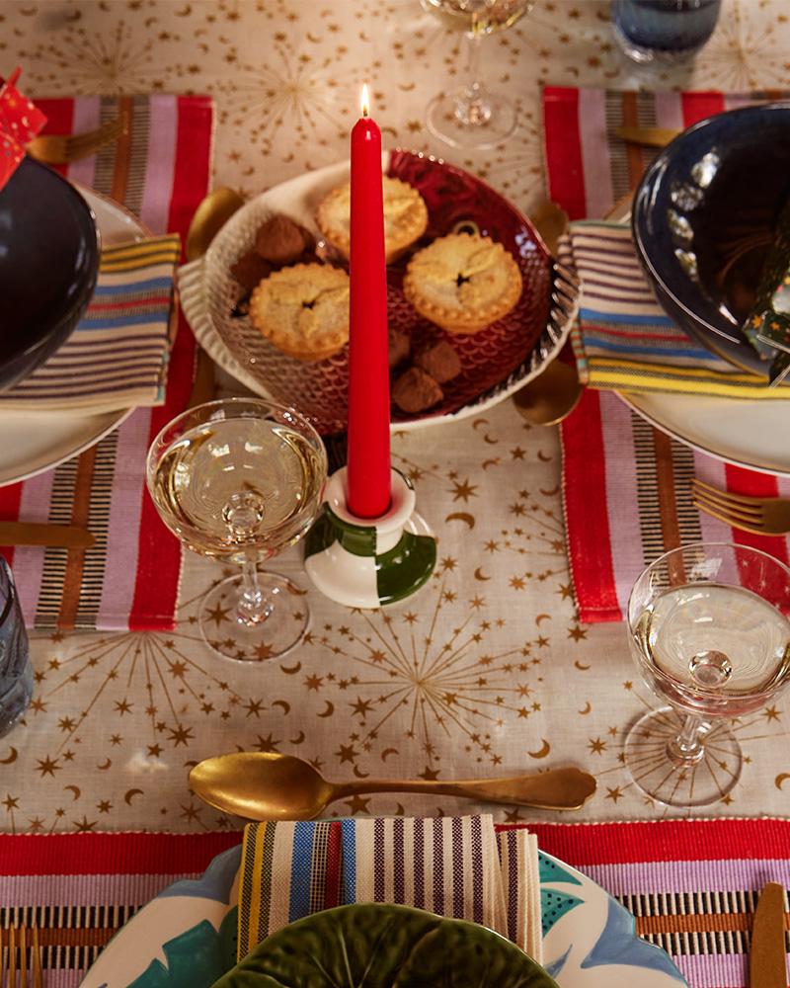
1. Can I get the width of the coupe glass of white wine at [241, 513]?
8.4 centimetres
2. I'm curious how wide the glass foot at [674, 771] is.
6.2 centimetres
3. Planning a pinch grasp on the green and white candlestick holder at [369, 548]: how wide is it?
7.2 centimetres
4. What is the real-world size of the gold spoon at [314, 790] at its longest?
20.5 centimetres
